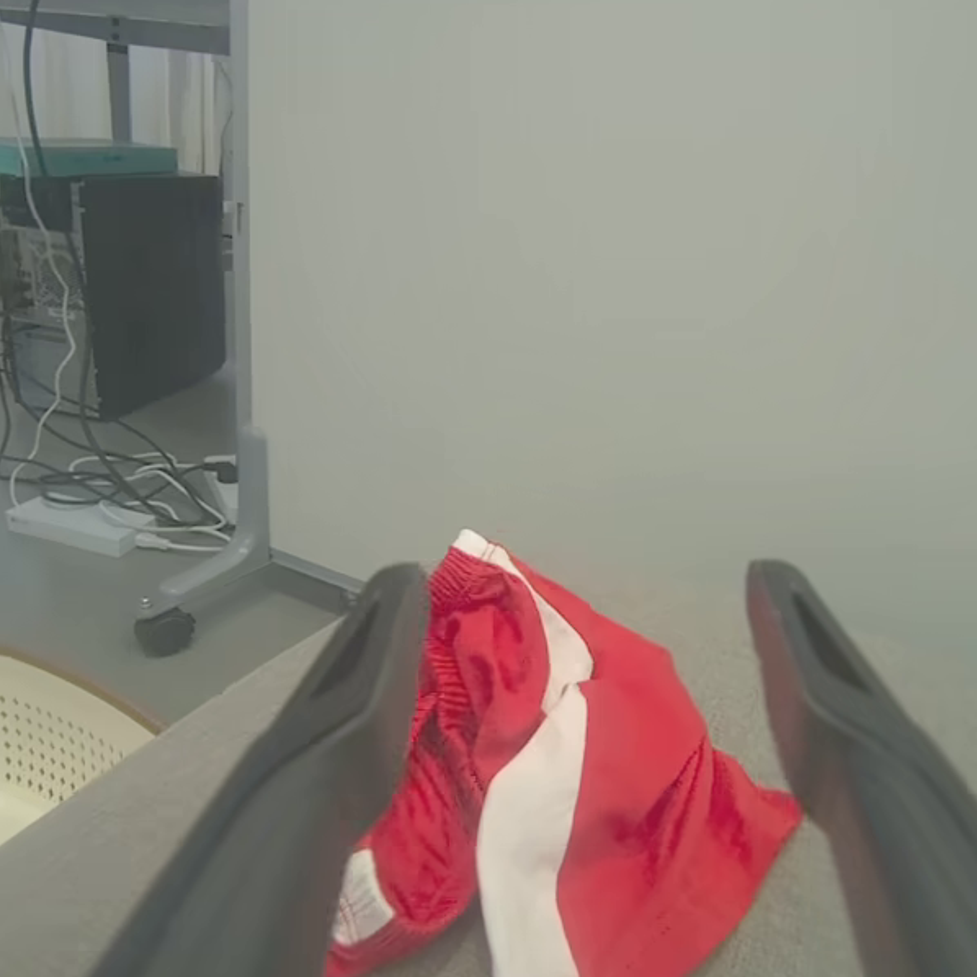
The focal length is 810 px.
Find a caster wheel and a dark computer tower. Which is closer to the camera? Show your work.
Caster wheel: at (162, 629), depth ≈ 96.3 cm
Dark computer tower: at (139, 221), depth ≈ 155.9 cm
Comparison: 96.3 < 155.9
Answer: caster wheel
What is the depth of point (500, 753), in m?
0.278
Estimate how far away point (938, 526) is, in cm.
71.1
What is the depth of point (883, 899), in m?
0.066
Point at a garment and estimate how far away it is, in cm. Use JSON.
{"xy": [575, 814], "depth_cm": 26.7}
